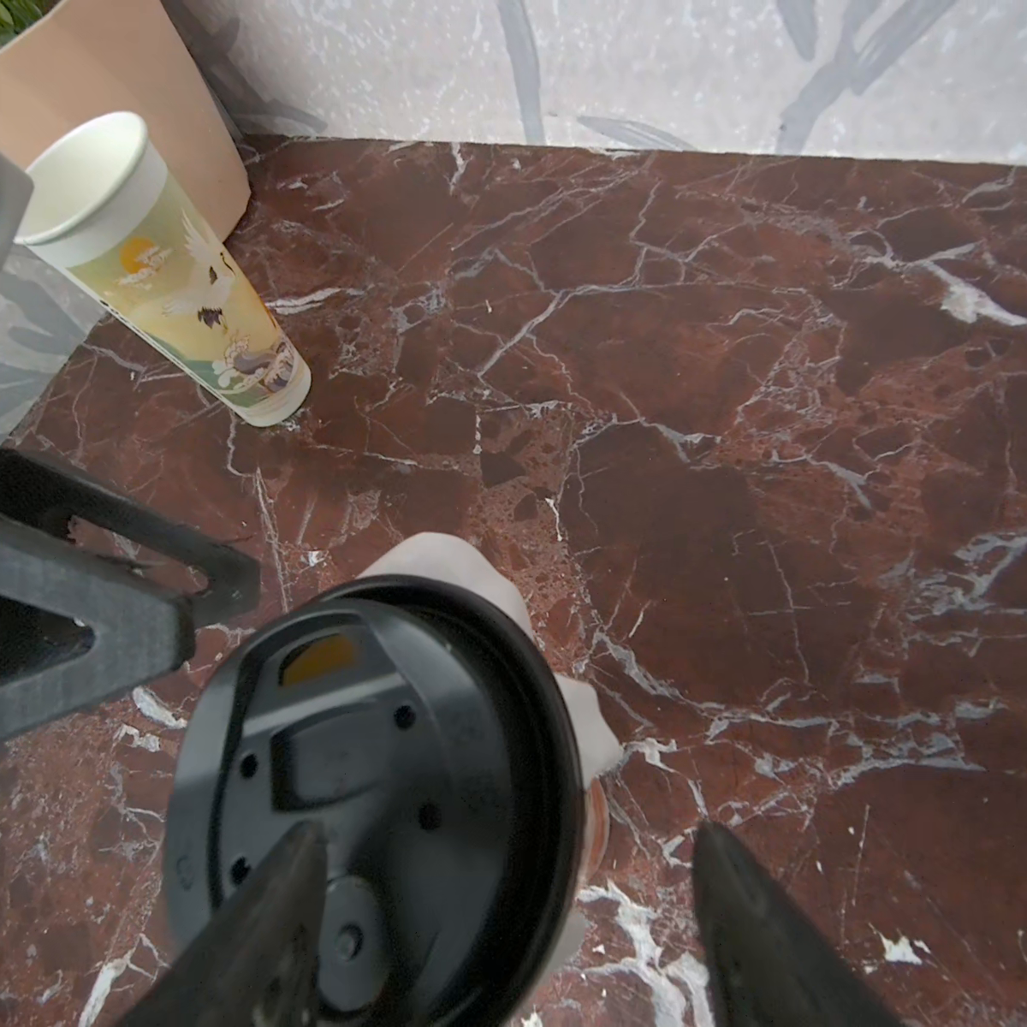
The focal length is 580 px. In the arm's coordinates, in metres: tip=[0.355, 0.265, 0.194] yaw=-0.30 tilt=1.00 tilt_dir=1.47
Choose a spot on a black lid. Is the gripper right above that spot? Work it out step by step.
Black lid: pixel (382, 721)
Spot straight below the gripper: (507, 847)
Error right in the image: about -0.021 m
Error up in the image: about 0.018 m
Image right, in the arm's axes = (cos(yaw), sin(yaw)) = (cos(-0.30), sin(-0.30)) = (0.955, -0.296)
Image up, in the arm's axes = (-sin(yaw), cos(yaw)) = (0.296, 0.955)
Move = error right * image right + error up * image up = -0.021 * (0.955, -0.296) + 0.018 * (0.296, 0.955) = (-0.015, 0.023) m
New position = tip + move = (0.355, 0.265) + (-0.015, 0.023) = (0.340, 0.288) m
Length of the move = sqrt((-0.015)^2 + 0.023^2) = 0.027 m
Lined up (within 0.02 m)? 0.027 >= 0.02, so no
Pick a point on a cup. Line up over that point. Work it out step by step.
Cup: pixel (109, 219)
Spot straight below the gripper: (507, 847)
Error right in the image: about -0.208 m
Error up in the image: about 0.254 m
Image right, in the arm's axes = (cos(yaw), sin(yaw)) = (cos(-0.30), sin(-0.30)) = (0.955, -0.296)
Image up, in the arm's axes = (-sin(yaw), cos(yaw)) = (0.296, 0.955)
Move = error right * image right + error up * image up = -0.208 * (0.955, -0.296) + 0.254 * (0.296, 0.955) = (-0.123, 0.304) m
New position = tip + move = (0.355, 0.265) + (-0.123, 0.304) = (0.232, 0.569) m
Length of the move = sqrt((-0.123)^2 + 0.304^2) = 0.328 m
Lined up already (within 0.02 m)? 0.328 >= 0.02, so no
